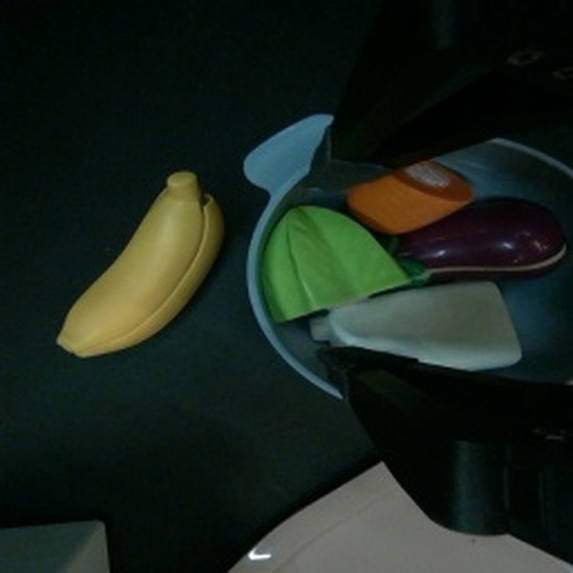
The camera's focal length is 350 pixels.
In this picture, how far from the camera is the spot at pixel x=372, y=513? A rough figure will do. Around 200mm
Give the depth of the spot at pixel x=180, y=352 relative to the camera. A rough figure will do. Around 216mm
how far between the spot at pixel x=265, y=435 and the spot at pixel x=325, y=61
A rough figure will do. Around 243mm
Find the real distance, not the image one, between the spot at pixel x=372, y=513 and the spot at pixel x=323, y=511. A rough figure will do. Around 21mm
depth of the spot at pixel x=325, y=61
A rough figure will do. Around 232mm
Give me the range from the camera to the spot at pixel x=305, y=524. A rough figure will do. Around 201mm
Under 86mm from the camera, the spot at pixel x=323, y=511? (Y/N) N
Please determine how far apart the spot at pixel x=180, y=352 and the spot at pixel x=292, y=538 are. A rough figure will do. Around 117mm
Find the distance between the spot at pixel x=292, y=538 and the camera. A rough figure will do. Around 199mm
